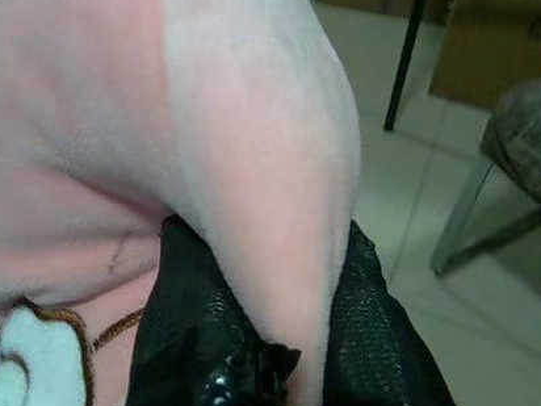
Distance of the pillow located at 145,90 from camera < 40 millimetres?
no
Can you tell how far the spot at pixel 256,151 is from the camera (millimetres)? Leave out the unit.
64
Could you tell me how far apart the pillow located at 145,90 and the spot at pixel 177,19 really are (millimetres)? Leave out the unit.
11
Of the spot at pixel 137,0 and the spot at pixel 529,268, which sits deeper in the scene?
spot at pixel 529,268
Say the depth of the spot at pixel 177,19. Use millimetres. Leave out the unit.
72
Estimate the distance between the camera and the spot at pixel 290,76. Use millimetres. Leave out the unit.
70
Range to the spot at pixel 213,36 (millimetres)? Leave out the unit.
70
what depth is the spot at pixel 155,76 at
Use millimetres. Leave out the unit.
71
